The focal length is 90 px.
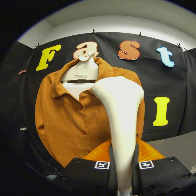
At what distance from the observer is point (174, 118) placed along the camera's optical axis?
62.4 cm

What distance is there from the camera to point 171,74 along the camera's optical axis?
24.32 inches

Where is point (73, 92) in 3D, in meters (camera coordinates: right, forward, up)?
(-0.081, 0.287, 0.021)

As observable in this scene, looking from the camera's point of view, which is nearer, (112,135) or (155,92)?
(112,135)

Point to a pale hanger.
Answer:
(80,72)

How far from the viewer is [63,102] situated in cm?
29.1

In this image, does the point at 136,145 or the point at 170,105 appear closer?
the point at 136,145

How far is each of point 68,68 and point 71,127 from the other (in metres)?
0.25

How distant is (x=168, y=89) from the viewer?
63.2cm

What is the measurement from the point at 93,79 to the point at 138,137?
0.28 m

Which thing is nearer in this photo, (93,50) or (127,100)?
(127,100)

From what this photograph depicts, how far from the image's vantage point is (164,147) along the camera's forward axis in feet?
0.88

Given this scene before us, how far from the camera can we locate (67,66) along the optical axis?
305mm

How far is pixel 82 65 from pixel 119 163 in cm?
34.2

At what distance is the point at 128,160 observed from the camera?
0.272 feet

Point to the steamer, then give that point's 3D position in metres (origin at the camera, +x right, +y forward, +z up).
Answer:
(119,109), at (0.027, 0.108, -0.016)

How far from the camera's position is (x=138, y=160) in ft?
0.21

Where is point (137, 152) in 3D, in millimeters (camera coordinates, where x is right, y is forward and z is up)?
(41, 79, -75)

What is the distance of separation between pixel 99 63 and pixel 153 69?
2.036 feet
